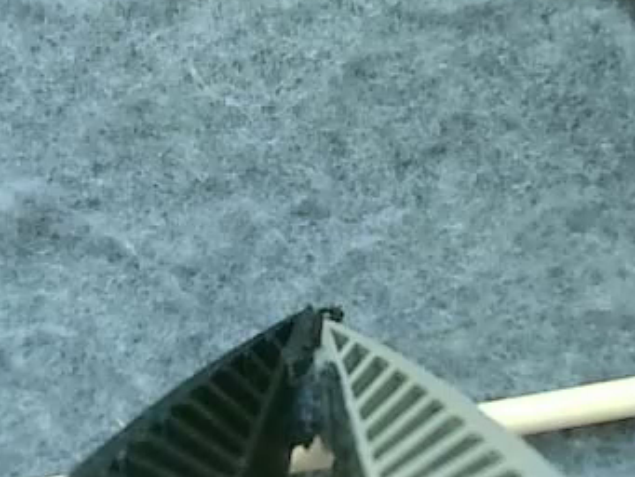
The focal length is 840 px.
Q: Which object has the greater depth, the spot at pixel <34, 159> or the spot at pixel <142, 442>? Reply in plain English.
A: The spot at pixel <34, 159>, it's more distant.
Q: Tell me the distance from the camera to the spot at pixel <226, 377>. Reply in plain English.
A: Maybe 11 cm.
Q: distance from camera to the spot at pixel <202, 222>? Reply in plain English.
A: That's 14 cm.
Q: what depth is the spot at pixel <114, 177> at
Reply in plain English.
A: 14 cm.
Q: Tell me how far into the scene the spot at pixel <518, 161> sits, measured from the camera. Reply in plain English.
A: Approximately 13 cm.
Q: What's the distance between the spot at pixel <518, 161> and the spot at pixel <265, 17>? Reply in plain English.
A: 5 cm or so.
Q: What's the distance from my viewpoint to the spot at pixel <265, 17>? Reply in plain English.
A: Around 14 cm.
Q: Measure how far the spot at pixel <202, 222> and the spot at pixel <142, 442> are from each other. Reply in plain English.
A: They're about 5 cm apart.
